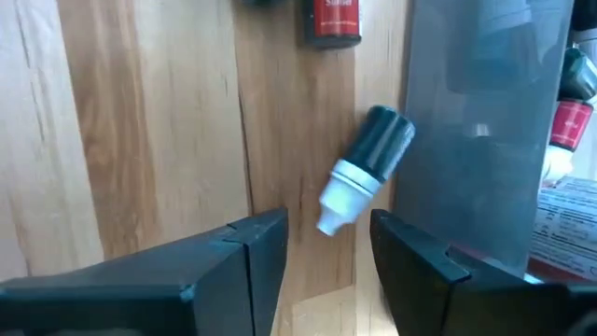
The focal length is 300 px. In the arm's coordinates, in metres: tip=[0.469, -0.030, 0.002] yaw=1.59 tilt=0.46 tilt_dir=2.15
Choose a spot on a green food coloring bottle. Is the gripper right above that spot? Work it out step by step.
Green food coloring bottle: pixel (367, 166)
Spot straight below the gripper: (325, 215)
Gap right in the image: about 0.003 m
Gap up in the image: about 0.021 m
Image right, in the arm's axes = (cos(yaw), sin(yaw)) = (cos(1.59), sin(1.59)) = (-0.019, 1.000)
Image up, in the arm's axes = (-sin(yaw), cos(yaw)) = (-1.000, -0.019)
Move = gap right * image right + gap up * image up = 0.003 * (-0.019, 1.000) + 0.021 * (-1.000, -0.019) = (-0.021, 0.003) m
Goal = tip + move = (0.469, -0.030) + (-0.021, 0.003) = (0.448, -0.027) m
Length of the move = sqrt((-0.021)^2 + 0.003^2) = 0.021 m
Lined up (within 0.02 m)? 0.021 >= 0.02, so no
